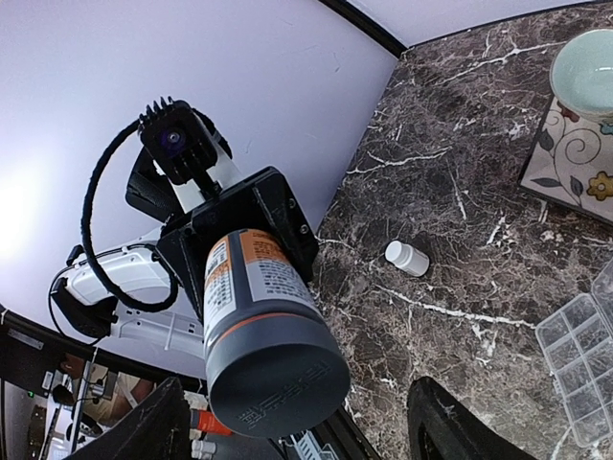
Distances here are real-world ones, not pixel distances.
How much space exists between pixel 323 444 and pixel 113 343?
0.548 metres

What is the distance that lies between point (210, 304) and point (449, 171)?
427 mm

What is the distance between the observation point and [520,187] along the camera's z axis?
314 millimetres

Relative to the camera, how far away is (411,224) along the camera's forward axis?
0.483 metres

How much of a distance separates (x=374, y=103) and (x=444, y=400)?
2.611 ft

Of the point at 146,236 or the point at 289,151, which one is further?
the point at 289,151

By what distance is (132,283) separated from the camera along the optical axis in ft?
1.203

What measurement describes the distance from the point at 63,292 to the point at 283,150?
526 millimetres

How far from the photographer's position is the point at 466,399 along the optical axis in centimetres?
28.9

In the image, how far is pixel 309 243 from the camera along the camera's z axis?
0.213 metres

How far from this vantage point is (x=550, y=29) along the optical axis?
1.080 ft

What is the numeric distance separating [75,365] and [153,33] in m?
0.916

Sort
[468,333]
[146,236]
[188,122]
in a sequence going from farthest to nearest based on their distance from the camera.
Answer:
[146,236] → [468,333] → [188,122]

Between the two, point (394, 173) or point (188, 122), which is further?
point (394, 173)

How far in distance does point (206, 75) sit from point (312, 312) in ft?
2.138

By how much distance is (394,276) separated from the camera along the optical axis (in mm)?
472

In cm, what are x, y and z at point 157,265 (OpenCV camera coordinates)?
(-15.6, 3.9, 34.2)

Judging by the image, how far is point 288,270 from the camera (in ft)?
0.486

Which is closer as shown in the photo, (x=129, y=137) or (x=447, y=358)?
(x=447, y=358)

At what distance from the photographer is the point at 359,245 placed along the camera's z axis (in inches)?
22.79

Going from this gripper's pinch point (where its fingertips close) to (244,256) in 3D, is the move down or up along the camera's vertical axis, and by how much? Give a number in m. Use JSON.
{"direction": "up", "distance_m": 0.040}

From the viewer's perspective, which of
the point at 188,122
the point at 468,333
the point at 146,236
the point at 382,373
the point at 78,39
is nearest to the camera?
the point at 188,122

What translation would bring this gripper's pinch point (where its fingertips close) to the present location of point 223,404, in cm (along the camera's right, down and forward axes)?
(-2.5, 0.6, 0.4)

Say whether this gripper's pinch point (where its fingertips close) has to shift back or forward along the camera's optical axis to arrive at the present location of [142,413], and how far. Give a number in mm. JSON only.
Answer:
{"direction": "back", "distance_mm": 24}

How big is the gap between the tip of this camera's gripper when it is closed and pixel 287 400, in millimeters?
11

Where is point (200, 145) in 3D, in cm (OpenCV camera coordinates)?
(-6.0, -5.3, 19.2)

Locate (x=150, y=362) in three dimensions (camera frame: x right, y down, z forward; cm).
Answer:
(-36.8, 33.1, 72.3)
